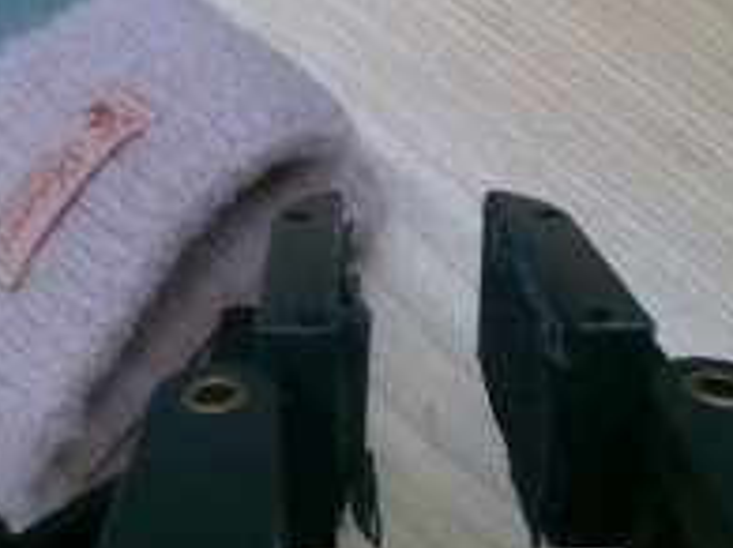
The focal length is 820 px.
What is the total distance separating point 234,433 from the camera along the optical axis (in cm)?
6.5

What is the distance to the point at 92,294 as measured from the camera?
109 millimetres

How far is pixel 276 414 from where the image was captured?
2.66 inches

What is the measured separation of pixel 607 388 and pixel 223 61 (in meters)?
0.078

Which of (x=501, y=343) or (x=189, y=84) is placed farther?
(x=189, y=84)

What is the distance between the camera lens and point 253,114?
118mm

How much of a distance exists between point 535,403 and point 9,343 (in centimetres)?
7.2

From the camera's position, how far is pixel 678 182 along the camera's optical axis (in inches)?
6.55

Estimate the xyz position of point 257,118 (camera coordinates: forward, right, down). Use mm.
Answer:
(118, -16, -23)

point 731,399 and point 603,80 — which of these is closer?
point 731,399

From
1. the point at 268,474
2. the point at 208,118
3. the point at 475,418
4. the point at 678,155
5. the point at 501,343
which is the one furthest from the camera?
the point at 678,155

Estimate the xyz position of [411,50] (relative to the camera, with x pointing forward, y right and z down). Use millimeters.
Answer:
(171, 10, -48)

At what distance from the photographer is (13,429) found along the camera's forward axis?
0.109 m

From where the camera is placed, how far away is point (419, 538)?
14.0 cm

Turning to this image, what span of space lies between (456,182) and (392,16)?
4.1 centimetres

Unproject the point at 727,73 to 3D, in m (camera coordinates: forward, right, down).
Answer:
(0.176, 0.078, -0.044)

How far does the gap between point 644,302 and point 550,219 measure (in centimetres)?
7.1

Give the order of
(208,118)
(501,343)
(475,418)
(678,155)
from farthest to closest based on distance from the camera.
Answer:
(678,155) > (475,418) > (208,118) > (501,343)

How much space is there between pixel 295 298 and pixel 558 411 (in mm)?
26

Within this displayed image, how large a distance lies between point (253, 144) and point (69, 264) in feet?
0.100

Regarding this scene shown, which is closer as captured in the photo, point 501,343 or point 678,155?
point 501,343

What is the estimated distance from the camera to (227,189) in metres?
0.114

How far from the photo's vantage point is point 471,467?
14.4 cm
